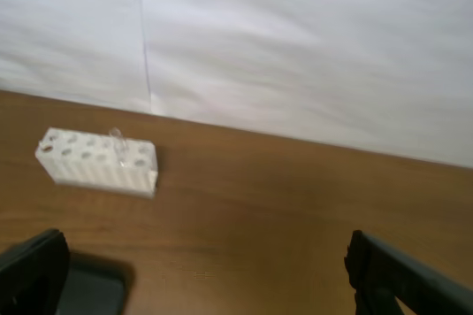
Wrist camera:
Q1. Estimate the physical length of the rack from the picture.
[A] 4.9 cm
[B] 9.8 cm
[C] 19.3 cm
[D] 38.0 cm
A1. [C]

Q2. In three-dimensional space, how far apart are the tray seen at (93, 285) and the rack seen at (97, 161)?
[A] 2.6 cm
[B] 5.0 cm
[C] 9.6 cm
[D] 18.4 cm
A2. [D]

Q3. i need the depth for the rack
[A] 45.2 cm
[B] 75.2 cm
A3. [A]

